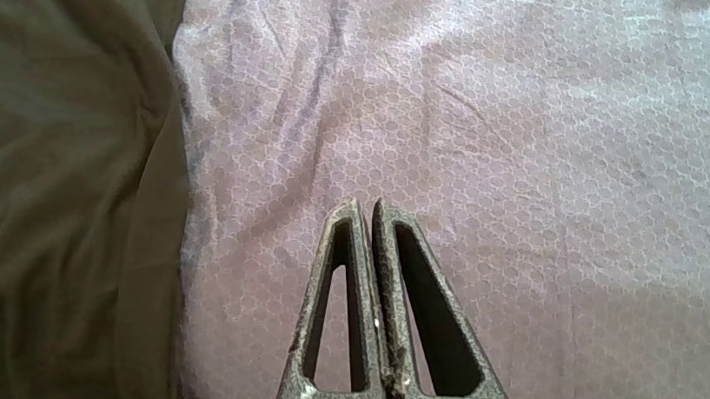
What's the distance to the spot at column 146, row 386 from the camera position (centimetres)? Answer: 27.7 centimetres
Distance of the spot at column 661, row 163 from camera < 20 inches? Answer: Yep
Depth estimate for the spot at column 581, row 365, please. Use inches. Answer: 11.2 inches
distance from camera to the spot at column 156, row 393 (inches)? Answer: 10.9 inches
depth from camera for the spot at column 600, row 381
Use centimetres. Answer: 28.4 centimetres
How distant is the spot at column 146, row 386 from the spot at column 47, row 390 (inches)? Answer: 2.3 inches
